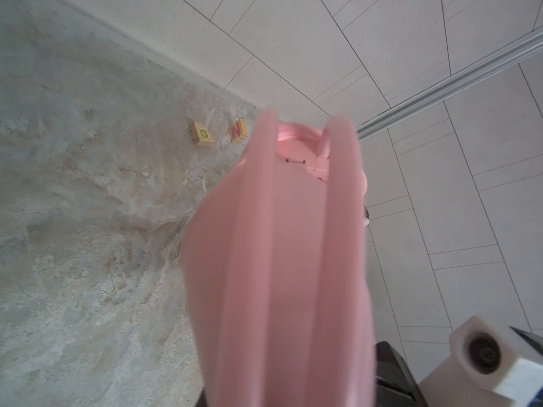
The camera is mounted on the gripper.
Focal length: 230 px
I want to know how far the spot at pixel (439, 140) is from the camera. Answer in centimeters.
About 66.5 centimeters from the camera.
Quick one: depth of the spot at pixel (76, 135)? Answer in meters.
Roughly 0.219 meters from the viewpoint.
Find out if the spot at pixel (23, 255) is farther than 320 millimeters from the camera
No
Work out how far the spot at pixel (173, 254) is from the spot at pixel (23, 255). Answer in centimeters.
Roughly 13.2 centimeters.
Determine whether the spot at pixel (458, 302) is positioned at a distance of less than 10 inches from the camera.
No
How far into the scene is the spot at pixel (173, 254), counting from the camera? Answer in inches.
About 10.4 inches.
